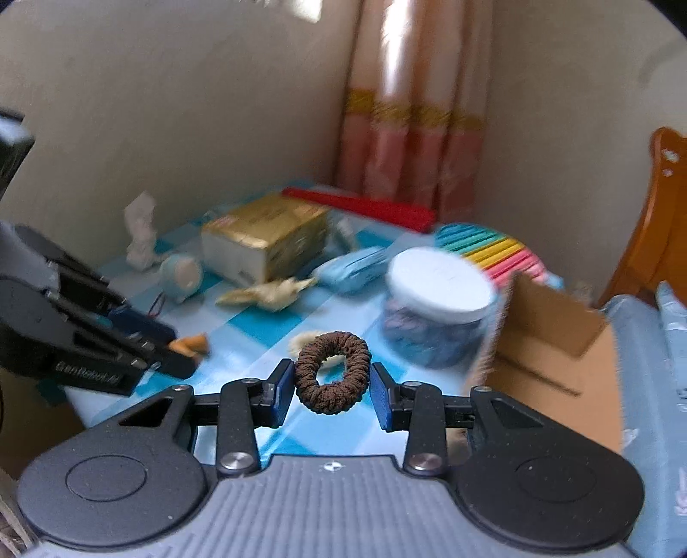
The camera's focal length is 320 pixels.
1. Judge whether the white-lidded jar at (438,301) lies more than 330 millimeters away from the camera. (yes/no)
no
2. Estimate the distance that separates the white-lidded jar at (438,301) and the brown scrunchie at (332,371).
105 millimeters
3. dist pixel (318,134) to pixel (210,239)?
452 millimeters
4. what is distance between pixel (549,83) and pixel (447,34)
584 millimeters
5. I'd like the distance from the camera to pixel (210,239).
328 millimeters
